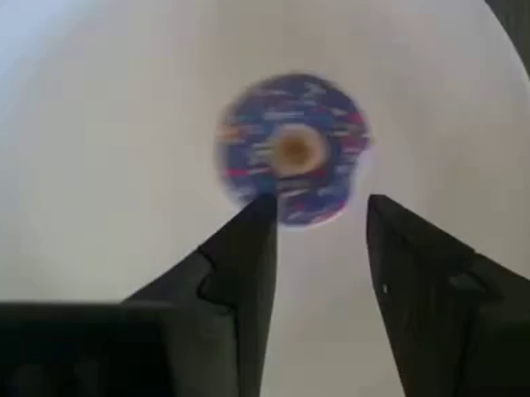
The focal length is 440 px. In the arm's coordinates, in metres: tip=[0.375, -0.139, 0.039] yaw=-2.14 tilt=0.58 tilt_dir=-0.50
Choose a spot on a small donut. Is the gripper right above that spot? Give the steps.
Small donut: pixel (293, 151)
Going straight down, the gripper lands at: (320, 231)
Gap right in the image ~ -0.009 m
Gap up in the image ~ 0.027 m
Image right, in the arm's axes = (cos(yaw), sin(yaw)) = (cos(-2.14), sin(-2.14)) = (-0.539, -0.842)
Image up, in the arm's axes = (-sin(yaw), cos(yaw)) = (0.842, -0.539)
Move = gap right * image right + gap up * image up = -0.009 * (-0.539, -0.842) + 0.027 * (0.842, -0.539) = (0.028, -0.007) m
New position = tip + move = (0.375, -0.139) + (0.028, -0.007) = (0.403, -0.146) m
Distance to move = sqrt(0.028**2 + (-0.007)**2) = 0.029 m
Lined up (within 0.02 m)? 0.029 >= 0.02, so no
